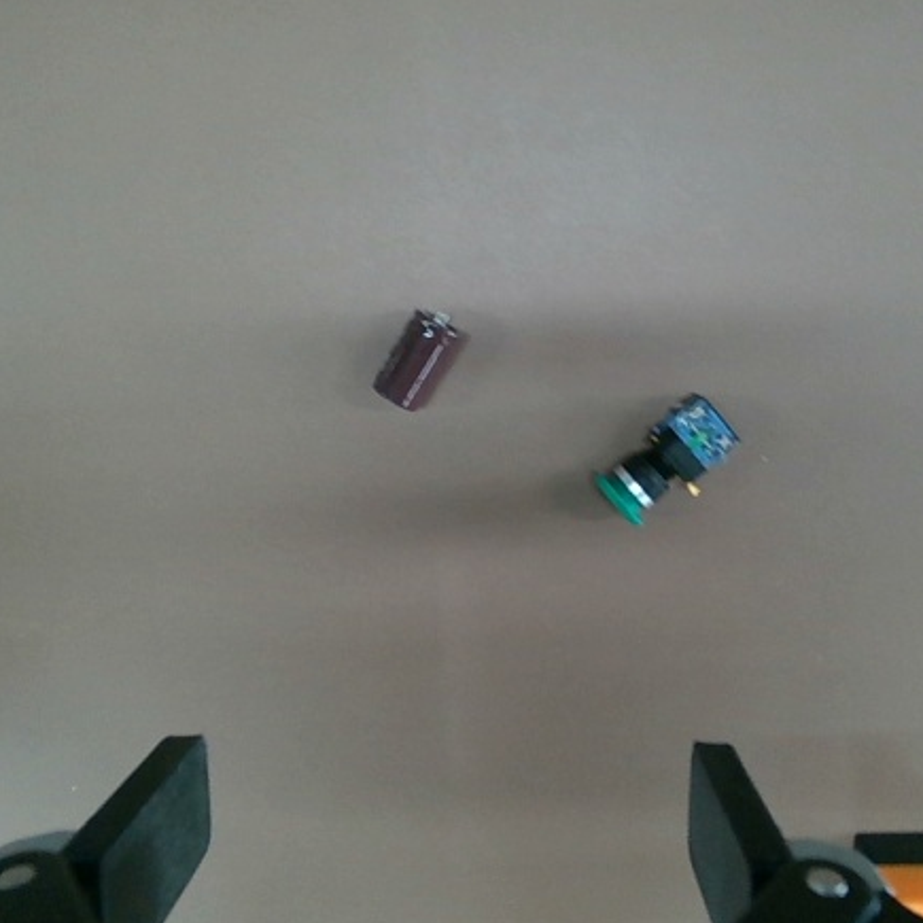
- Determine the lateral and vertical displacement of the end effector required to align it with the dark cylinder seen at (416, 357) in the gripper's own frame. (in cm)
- Left 4cm and up 8cm.
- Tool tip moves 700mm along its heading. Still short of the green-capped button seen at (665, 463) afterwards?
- No.
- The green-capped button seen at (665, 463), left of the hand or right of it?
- Right.
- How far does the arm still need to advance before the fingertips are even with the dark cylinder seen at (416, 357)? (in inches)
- Around 12in.
